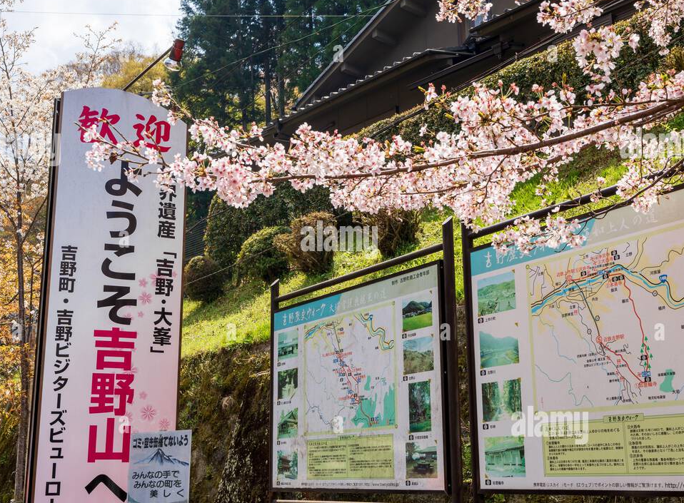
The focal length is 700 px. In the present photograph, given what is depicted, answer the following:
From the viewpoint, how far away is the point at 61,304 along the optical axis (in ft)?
24.5

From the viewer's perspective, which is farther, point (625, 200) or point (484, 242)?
point (484, 242)

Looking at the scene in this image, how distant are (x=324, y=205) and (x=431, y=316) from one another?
10.2 metres

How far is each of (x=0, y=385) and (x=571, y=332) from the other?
13300 mm

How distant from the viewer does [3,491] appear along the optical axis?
16760mm

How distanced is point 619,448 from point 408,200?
79.4 inches

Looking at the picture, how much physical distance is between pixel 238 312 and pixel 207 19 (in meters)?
22.2

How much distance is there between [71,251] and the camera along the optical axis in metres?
7.65

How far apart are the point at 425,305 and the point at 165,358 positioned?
3573 mm

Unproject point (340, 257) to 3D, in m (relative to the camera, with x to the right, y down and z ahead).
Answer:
(-0.03, 0.11, 13.03)

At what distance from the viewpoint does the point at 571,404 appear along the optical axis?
168 inches

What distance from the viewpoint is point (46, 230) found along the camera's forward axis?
7724mm

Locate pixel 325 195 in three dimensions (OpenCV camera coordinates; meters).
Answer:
(-0.37, -1.23, 15.56)

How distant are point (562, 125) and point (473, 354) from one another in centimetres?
172

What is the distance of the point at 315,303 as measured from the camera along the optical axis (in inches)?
261

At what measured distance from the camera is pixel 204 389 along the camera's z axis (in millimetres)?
12139

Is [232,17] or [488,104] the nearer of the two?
[488,104]

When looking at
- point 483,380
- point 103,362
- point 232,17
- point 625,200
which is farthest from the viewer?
point 232,17

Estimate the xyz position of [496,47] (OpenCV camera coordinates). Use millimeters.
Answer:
(3496, -4612, 15972)

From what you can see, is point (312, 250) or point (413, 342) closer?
point (413, 342)

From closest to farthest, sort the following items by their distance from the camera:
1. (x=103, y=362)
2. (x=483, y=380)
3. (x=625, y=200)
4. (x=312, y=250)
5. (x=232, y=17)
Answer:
(x=625, y=200) → (x=483, y=380) → (x=103, y=362) → (x=312, y=250) → (x=232, y=17)

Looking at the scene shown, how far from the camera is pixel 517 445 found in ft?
14.8

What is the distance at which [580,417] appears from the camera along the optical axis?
4.19 m
